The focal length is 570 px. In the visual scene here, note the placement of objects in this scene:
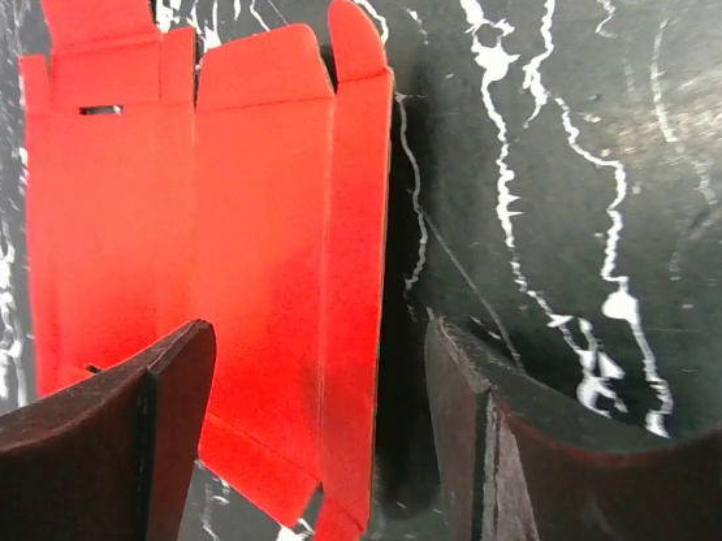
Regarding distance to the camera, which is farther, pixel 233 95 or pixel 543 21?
pixel 233 95

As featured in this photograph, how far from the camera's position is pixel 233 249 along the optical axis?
0.203 metres

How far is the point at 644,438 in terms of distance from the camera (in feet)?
0.238

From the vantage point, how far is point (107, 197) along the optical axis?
0.253 m

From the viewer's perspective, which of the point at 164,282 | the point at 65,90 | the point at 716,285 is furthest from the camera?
the point at 65,90

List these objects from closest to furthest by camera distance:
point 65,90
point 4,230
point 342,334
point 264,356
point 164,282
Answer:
point 342,334, point 264,356, point 164,282, point 65,90, point 4,230

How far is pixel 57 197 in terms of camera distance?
278mm

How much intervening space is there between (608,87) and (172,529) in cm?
13.9

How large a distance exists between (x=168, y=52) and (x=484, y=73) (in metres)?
0.134

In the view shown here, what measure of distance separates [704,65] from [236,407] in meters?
0.176

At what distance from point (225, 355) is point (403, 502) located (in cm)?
8.3

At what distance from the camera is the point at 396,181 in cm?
16.7

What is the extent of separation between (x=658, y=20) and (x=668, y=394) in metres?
0.084

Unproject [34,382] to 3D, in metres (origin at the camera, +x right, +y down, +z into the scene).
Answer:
(-0.188, 0.065, 0.317)

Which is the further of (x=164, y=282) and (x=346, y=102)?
(x=164, y=282)

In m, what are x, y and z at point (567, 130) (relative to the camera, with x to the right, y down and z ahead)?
(0.050, -0.034, 0.138)

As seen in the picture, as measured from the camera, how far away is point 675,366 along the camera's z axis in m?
0.130

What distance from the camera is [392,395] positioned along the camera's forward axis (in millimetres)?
175

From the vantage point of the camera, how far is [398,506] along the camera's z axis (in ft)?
0.584

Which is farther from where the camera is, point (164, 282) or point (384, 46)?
point (164, 282)

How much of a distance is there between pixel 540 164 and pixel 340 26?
0.073 m

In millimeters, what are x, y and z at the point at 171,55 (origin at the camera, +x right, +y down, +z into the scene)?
(-75, -85, 219)

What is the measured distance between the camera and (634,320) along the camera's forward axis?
0.134 metres
